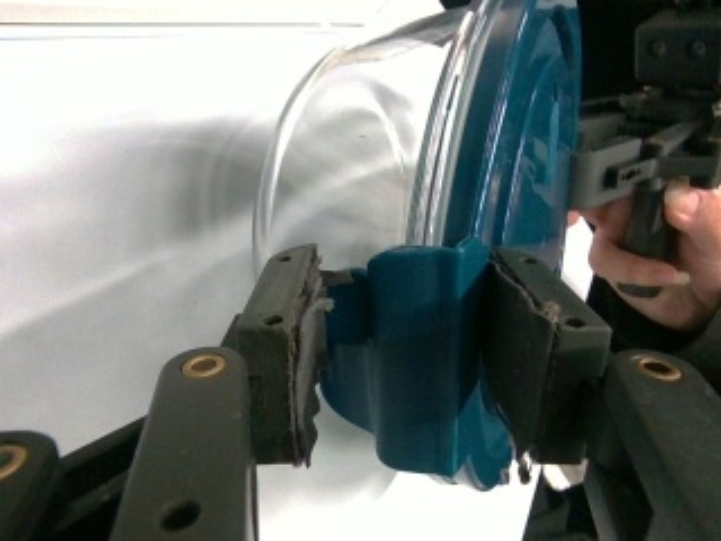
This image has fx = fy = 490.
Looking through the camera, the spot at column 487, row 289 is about 9.9 cm away.
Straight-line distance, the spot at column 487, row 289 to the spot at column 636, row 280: 19.7 cm.
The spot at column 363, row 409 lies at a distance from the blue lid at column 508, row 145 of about 7.2 cm.
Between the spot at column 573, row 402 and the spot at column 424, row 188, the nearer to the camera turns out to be the spot at column 573, row 402.
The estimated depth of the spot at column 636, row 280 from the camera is 25.7 cm.
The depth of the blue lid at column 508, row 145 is 11.5 cm.
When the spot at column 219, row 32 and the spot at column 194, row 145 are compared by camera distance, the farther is the spot at column 219, row 32.
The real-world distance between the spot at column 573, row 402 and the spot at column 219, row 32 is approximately 22.6 cm.
